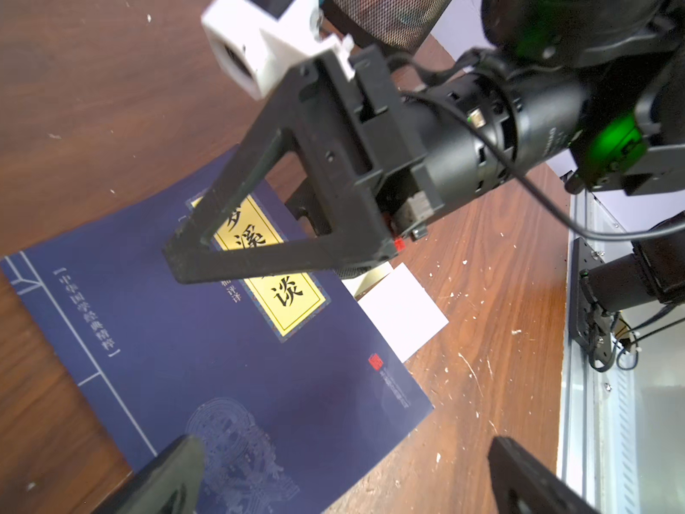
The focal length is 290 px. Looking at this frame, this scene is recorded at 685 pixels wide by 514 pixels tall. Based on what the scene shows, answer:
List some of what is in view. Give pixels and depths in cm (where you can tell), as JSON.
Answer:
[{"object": "pale square sticky note", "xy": [402, 312]}, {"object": "dark blue paperback book", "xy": [201, 356], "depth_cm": 15.6}]

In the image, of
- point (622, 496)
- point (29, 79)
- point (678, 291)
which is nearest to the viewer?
point (29, 79)

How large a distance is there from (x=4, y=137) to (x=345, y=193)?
19.8 cm

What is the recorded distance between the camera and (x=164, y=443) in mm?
137

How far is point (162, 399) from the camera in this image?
144 mm

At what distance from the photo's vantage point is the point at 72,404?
0.13 m

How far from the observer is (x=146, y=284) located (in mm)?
162

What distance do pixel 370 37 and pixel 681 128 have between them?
1.097ft

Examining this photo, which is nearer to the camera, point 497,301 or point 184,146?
point 184,146

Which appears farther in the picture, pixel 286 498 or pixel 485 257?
pixel 485 257

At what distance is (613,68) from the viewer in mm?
139

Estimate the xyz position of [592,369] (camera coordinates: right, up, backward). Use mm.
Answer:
(313, -132, -347)

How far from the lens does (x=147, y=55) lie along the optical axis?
22.9 centimetres

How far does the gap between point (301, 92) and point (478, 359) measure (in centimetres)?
25.3

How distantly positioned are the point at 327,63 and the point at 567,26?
0.302 feet

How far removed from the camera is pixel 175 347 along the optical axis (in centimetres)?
15.5

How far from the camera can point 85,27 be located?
0.704 ft

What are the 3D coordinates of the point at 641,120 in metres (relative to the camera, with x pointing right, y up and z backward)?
(0.135, 0.057, -0.132)
